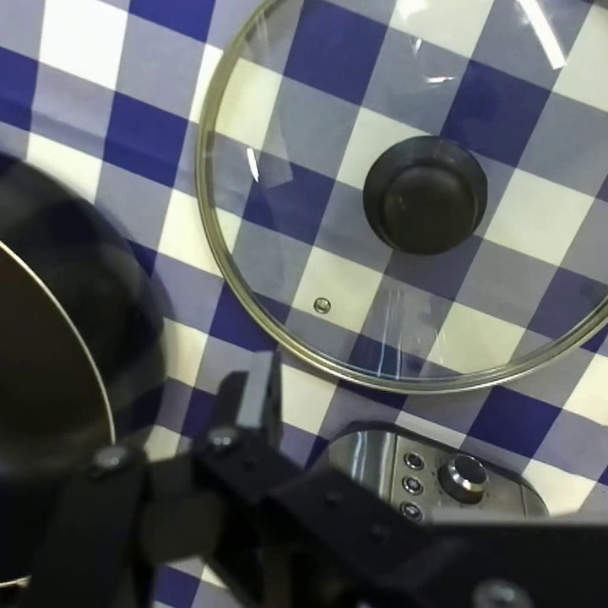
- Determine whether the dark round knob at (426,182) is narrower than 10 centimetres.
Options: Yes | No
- Yes
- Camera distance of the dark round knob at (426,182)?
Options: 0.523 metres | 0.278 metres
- 0.278 metres
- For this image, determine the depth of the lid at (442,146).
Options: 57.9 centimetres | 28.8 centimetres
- 28.8 centimetres
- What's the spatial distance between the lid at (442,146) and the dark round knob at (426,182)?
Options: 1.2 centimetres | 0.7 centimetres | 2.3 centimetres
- 2.3 centimetres
